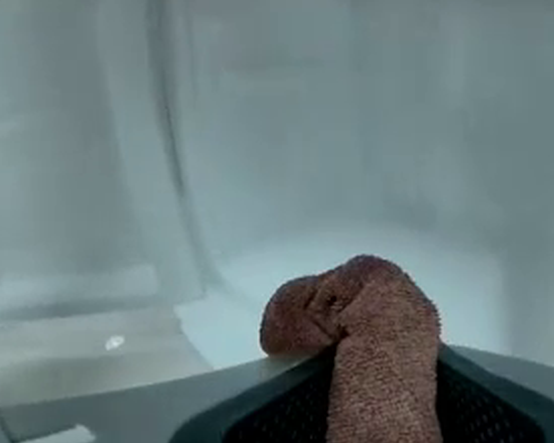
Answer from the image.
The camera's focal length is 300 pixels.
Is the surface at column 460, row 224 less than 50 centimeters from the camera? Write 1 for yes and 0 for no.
1
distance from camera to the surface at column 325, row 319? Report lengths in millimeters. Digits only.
98
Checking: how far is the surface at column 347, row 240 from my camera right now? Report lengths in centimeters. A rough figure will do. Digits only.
30
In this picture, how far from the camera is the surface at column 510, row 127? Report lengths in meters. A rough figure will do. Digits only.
0.17
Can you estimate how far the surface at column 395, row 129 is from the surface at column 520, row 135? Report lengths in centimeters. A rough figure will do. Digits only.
11
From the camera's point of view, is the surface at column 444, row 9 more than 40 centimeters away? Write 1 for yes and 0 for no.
0
